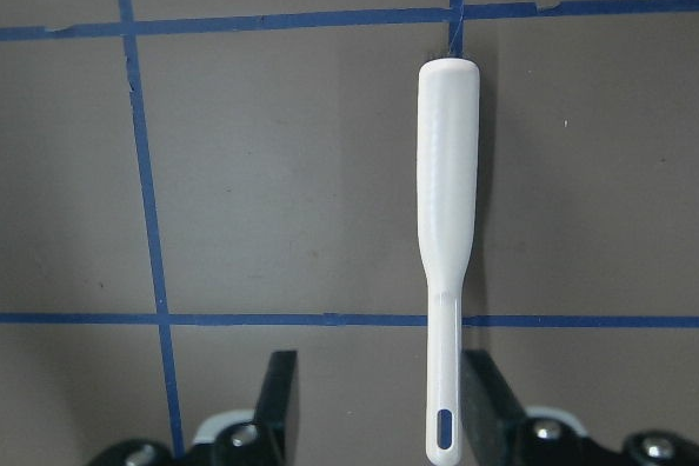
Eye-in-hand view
Query: To point the jaws dead-on at the brush handle located at <450, 80>, how much should they move horizontally and vertically in the tool frame? Roughly is fine. Reply in plain English.
Result: Move 6 cm right and 11 cm up.
Query: Give me the depth of the brush handle located at <450, 80>. Roughly is fine. Reply in plain English.
Result: 34 cm, roughly.
